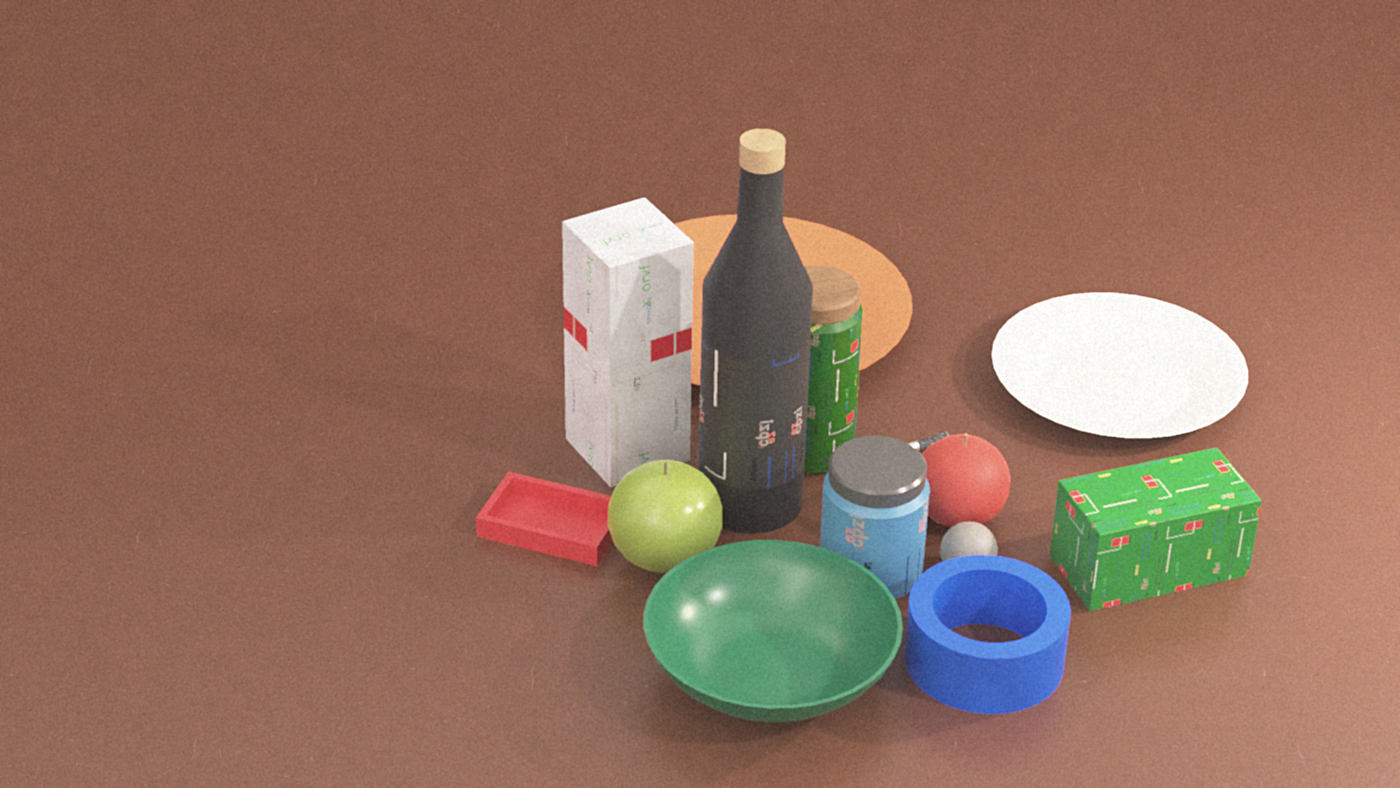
> Need to know if the point at 905,360 is further from the camera than the bottle located at 756,353.
yep
> How far from the camera would you say the bowl located at 772,629 is in m? A rough figure will do.
1.8
> Say the depth of the tray located at 547,518. In m, please. A rough figure will do.
1.9
> How far is the bottle located at 756,353 away from the tray located at 547,518 in m? A rough figure will do.
0.2
> How much further from the camera does the point at 1021,104 appear to be than the point at 1002,461 in m? A rough figure will do.
0.5
> Please compare the point at 801,243 and the point at 663,556 and say which is nearer to the camera.
point at 663,556
